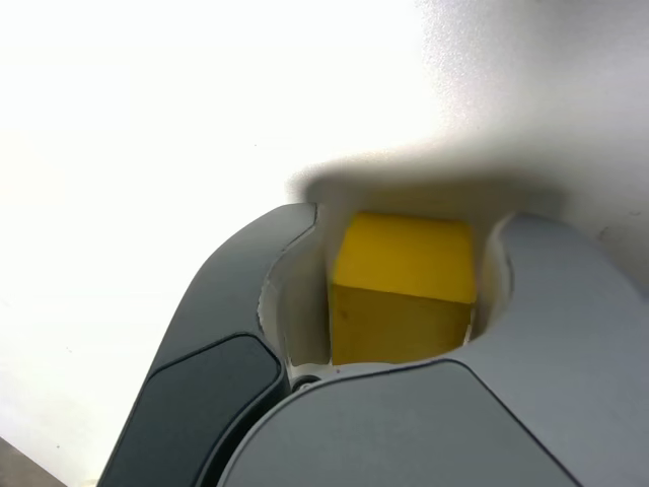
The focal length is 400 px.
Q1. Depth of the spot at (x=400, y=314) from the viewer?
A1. 0.111 m.

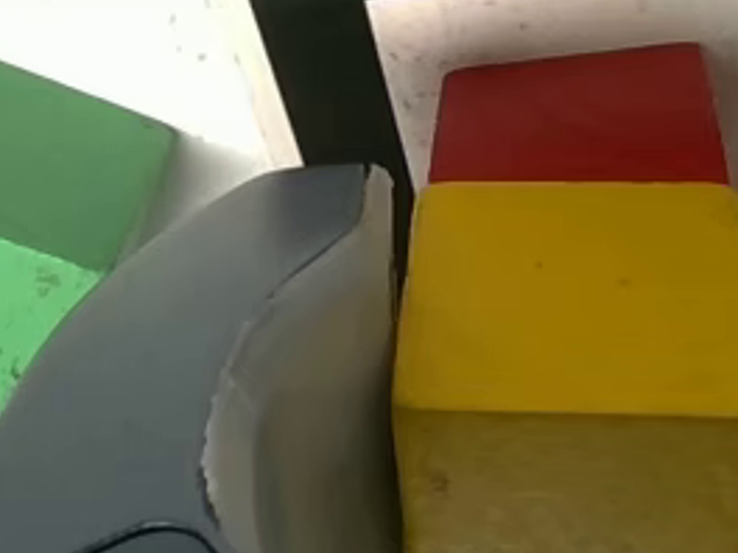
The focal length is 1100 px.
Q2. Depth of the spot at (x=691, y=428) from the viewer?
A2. 0.109 m.

